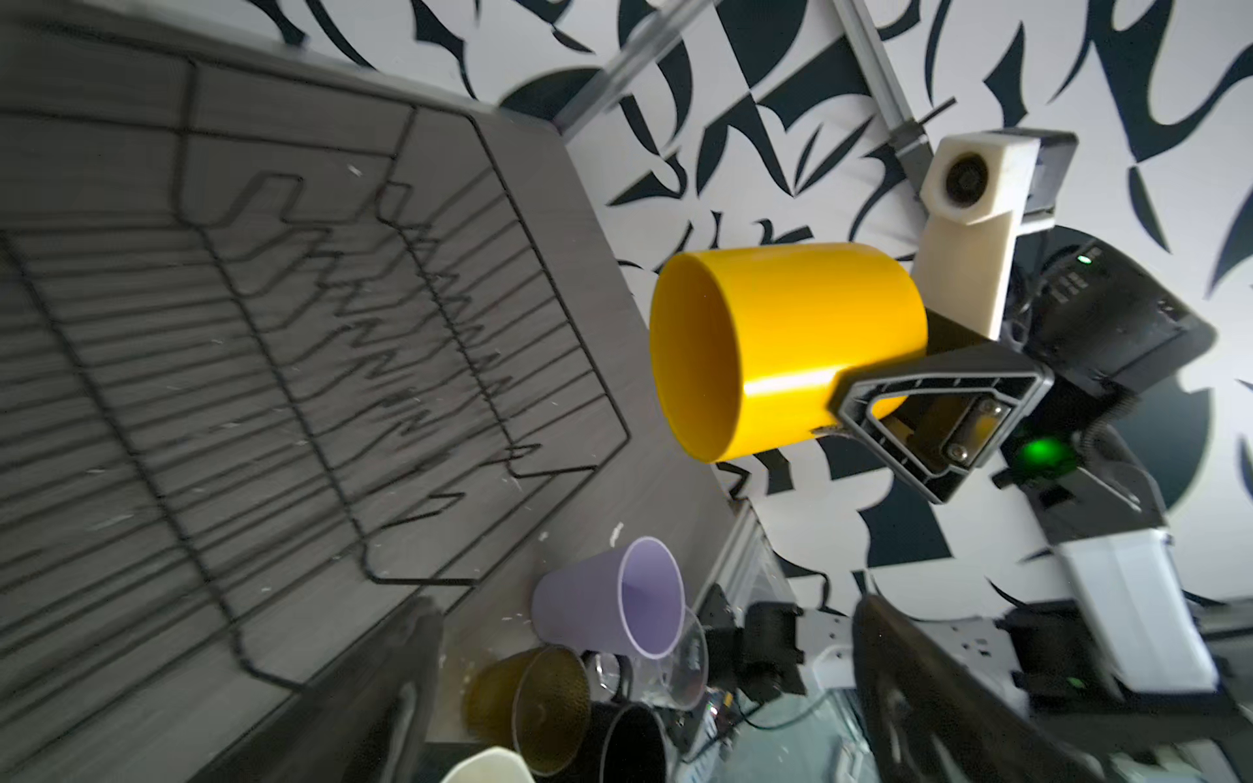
**Question:** Relative to the dish rack at [307, 400], tell me if the yellow mug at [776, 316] is right or left in the image.
[1] left
[2] right
**Answer:** [2]

**Question:** Compared with the yellow mug, is the dish rack at [307, 400] farther from the camera or closer to it?
[1] farther
[2] closer
**Answer:** [1]

